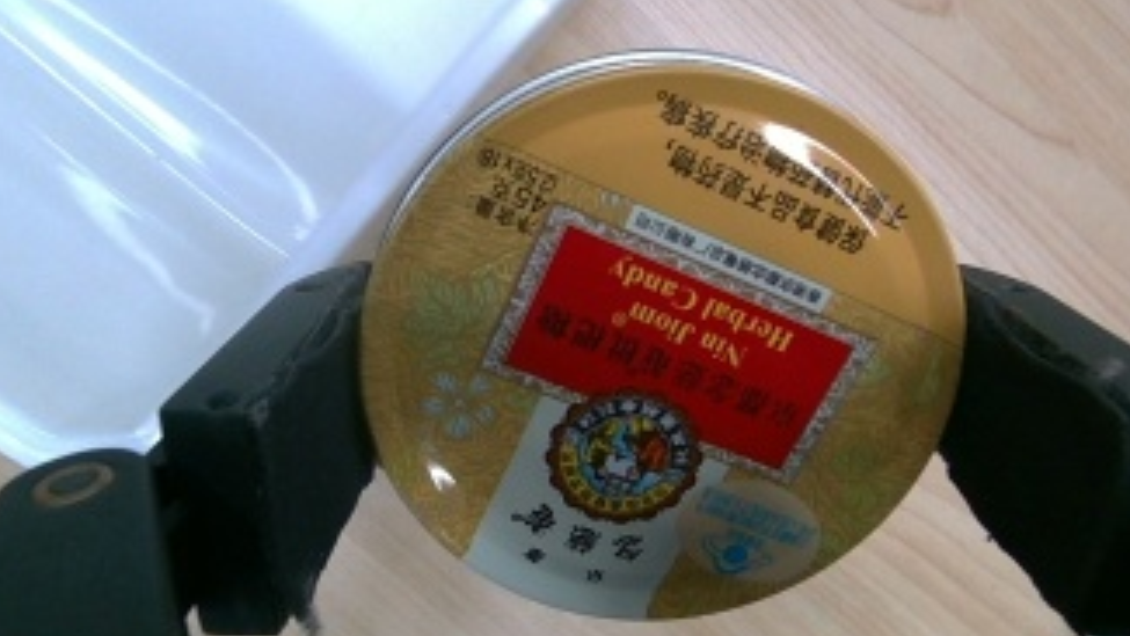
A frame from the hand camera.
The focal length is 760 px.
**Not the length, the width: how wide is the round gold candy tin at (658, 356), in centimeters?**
6.4 centimeters

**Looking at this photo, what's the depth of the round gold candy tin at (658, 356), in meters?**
0.080 meters

